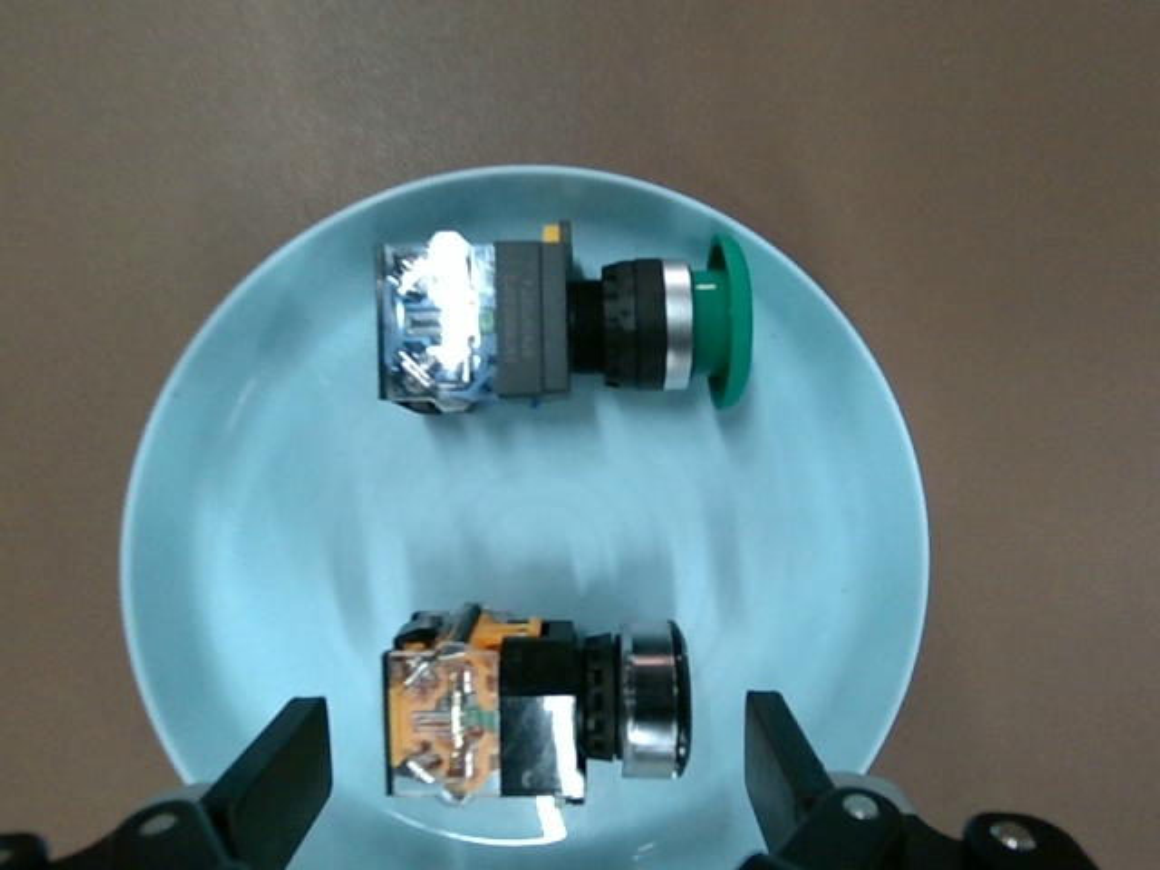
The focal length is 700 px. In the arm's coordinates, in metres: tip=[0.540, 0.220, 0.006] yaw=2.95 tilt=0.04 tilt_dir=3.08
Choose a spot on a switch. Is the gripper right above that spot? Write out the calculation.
Switch: pixel (526, 722)
Spot straight below the gripper: (542, 708)
Error right in the image: about -0.003 m
Error up in the image: about 0.004 m
Image right, in the arm's axes = (cos(yaw), sin(yaw)) = (cos(2.95), sin(2.95)) = (-0.982, 0.190)
Image up, in the arm's axes = (-sin(yaw), cos(yaw)) = (-0.190, -0.982)
Move = error right * image right + error up * image up = -0.003 * (-0.982, 0.190) + 0.004 * (-0.190, -0.982) = (0.002, -0.004) m
Target = tip + move = (0.540, 0.220) + (0.002, -0.004) = (0.542, 0.216) m
Length of the move = sqrt(0.002^2 + (-0.004)^2) = 0.004 m
Lined up (within 0.02 m)? 0.004 < 0.02, so yes
